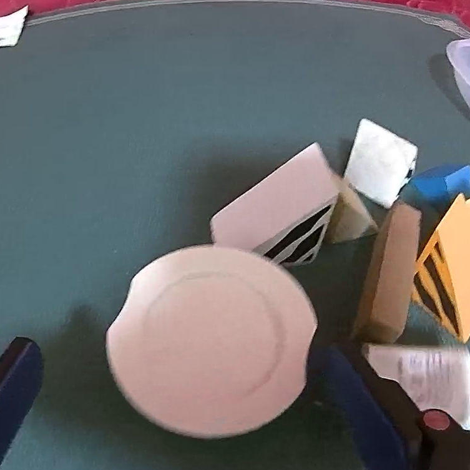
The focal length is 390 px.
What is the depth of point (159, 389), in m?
0.107
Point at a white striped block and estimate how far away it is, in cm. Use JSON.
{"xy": [276, 213], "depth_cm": 14.6}
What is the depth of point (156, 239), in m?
0.172
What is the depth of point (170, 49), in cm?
30.3
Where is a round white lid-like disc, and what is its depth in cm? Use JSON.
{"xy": [214, 344], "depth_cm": 11.6}
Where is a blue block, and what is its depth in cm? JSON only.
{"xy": [442, 182], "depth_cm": 16.6}
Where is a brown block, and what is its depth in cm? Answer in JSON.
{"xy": [389, 276], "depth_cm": 12.2}
